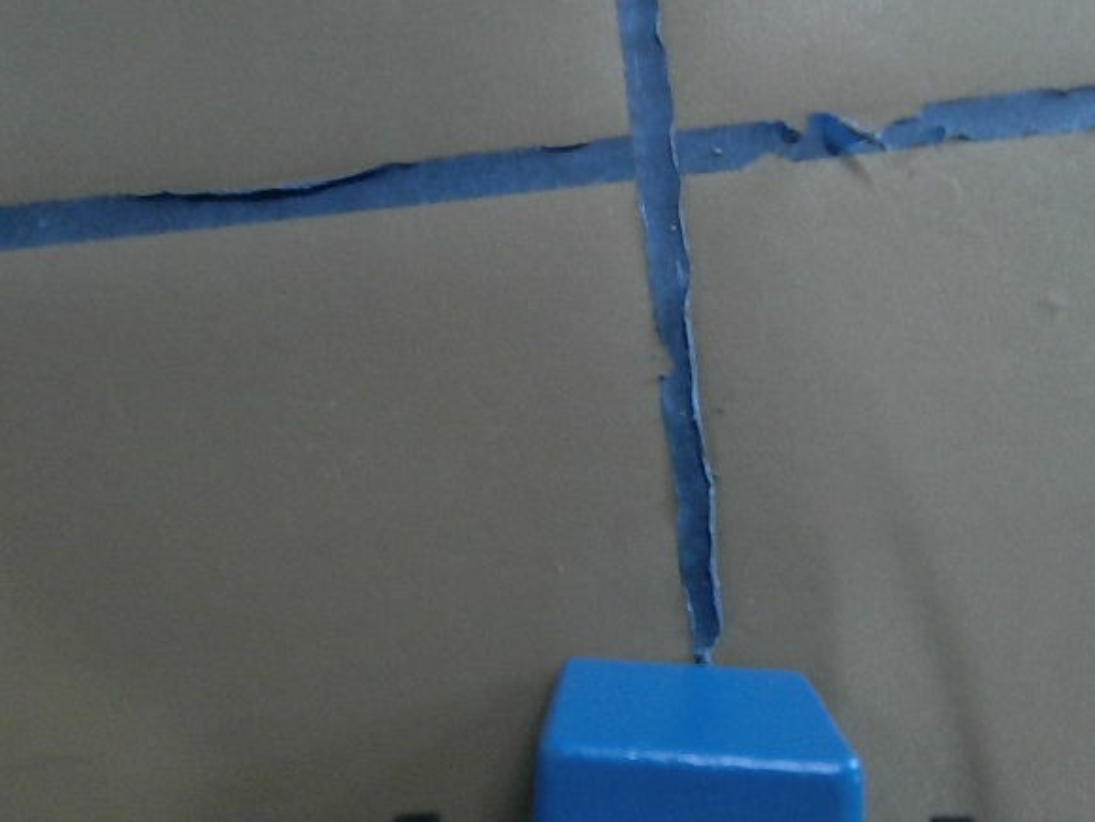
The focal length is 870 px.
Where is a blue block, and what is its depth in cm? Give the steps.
Position in the image: (647, 741)
Edges: (541, 740), (843, 740)
Size in the image = 843 - 541 = 302 px
Actual size: about 4.8 cm
Depth = focal length * actual size / size in the image = 870 * 4.8 / 302 = 13.8 cm
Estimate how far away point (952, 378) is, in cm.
18.4
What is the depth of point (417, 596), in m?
0.18
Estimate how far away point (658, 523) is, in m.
0.18
